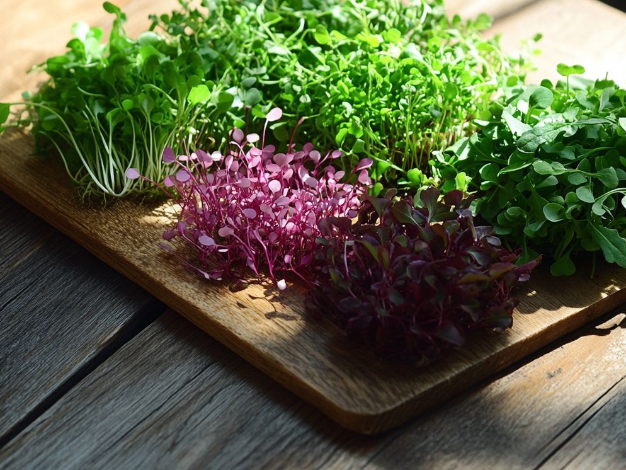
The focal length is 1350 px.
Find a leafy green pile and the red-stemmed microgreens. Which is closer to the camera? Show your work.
Leafy green pile: at (257, 69), depth: about 55.9 cm
Red-stemmed microgreens: at (256, 205), depth: about 50.6 cm
Depths: 50.6 < 55.9
Closer to the camera: red-stemmed microgreens
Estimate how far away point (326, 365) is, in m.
0.466
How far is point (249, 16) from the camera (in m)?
0.579
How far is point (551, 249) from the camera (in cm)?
50.5
